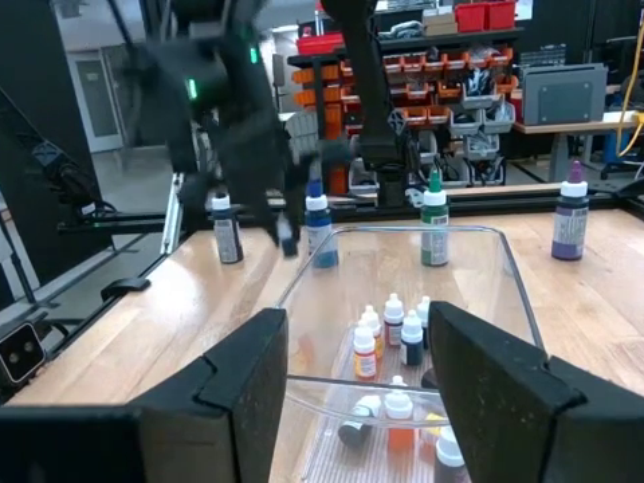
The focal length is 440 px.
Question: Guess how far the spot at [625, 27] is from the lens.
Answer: Approximately 3.27 m

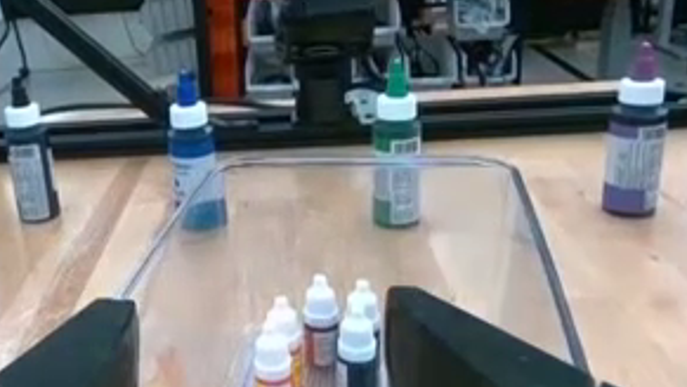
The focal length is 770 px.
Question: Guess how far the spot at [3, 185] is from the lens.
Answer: Approximately 0.68 m

